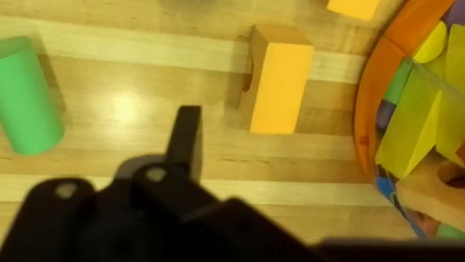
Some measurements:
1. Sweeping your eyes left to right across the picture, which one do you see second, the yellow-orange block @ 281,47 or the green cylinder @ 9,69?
The yellow-orange block.
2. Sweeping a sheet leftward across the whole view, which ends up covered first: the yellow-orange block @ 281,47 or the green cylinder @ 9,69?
The yellow-orange block.
